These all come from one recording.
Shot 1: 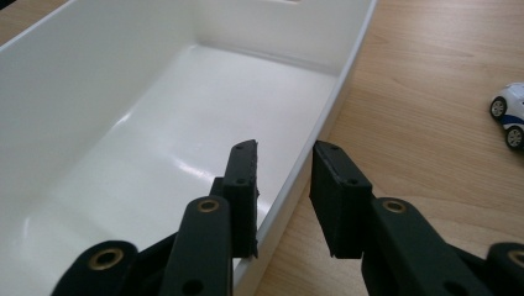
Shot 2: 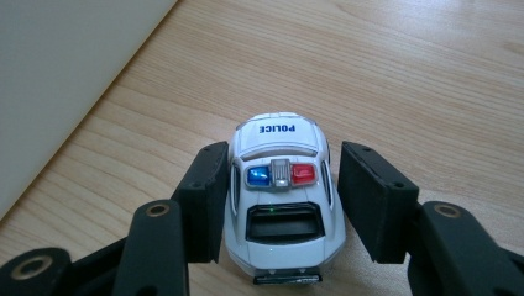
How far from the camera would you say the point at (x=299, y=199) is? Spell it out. seven centimetres
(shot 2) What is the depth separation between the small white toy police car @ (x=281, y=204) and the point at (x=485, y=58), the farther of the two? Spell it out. six centimetres
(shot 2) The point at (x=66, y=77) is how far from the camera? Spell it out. twelve centimetres
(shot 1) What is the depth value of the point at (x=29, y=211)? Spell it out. twenty centimetres
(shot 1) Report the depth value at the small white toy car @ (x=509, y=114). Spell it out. eighteen centimetres
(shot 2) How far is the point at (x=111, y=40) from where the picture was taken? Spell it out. fourteen centimetres
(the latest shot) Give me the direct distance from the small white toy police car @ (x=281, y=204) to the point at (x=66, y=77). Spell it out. twelve centimetres
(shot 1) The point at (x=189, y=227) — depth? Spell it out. six centimetres
